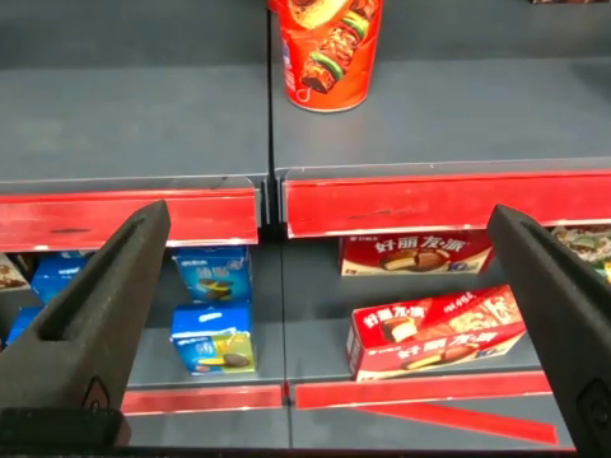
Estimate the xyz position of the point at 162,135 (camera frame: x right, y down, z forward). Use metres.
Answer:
(-0.110, -0.072, 0.321)

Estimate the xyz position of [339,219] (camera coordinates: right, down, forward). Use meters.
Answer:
(0.028, -0.007, 0.334)

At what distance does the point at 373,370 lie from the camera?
1.785 ft

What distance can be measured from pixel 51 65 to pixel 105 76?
0.053m

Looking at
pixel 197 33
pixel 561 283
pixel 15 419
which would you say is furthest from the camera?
pixel 197 33

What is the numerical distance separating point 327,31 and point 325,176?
0.104m

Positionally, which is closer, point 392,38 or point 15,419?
point 15,419

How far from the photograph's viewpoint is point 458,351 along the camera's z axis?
1.826 feet

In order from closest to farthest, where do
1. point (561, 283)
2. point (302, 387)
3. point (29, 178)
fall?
point (561, 283)
point (29, 178)
point (302, 387)

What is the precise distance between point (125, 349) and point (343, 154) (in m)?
0.256

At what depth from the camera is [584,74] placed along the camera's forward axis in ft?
1.260

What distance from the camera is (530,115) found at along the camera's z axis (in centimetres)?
35.1

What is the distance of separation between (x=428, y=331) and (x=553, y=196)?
23.6cm

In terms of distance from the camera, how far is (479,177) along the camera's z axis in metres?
0.321

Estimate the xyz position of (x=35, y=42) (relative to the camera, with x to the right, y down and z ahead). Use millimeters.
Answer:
(-254, -175, 389)

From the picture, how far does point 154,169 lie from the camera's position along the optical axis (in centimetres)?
29.9

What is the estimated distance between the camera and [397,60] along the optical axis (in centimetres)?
39.9

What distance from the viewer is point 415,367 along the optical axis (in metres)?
0.562

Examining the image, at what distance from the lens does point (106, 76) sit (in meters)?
0.362

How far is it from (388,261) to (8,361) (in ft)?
1.932

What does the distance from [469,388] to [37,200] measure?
56.6 cm

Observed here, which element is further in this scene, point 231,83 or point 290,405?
point 290,405

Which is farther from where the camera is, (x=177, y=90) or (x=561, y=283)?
(x=177, y=90)
